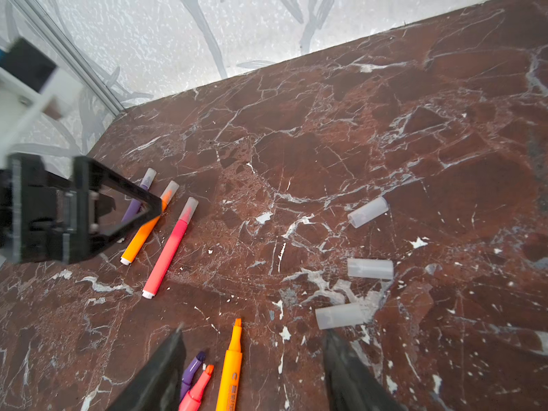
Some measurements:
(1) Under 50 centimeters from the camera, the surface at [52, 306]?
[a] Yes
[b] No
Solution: a
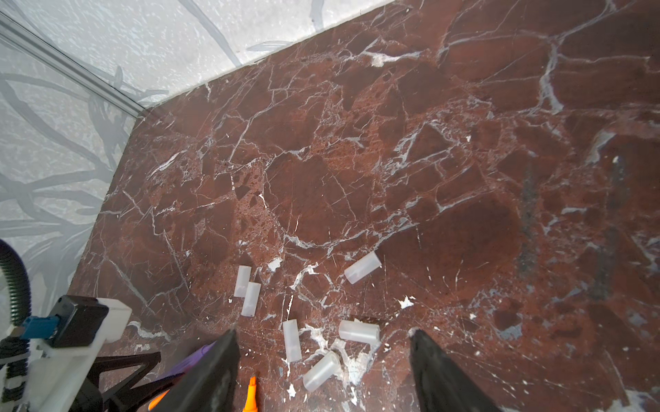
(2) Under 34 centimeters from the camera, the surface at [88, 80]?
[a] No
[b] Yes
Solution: a
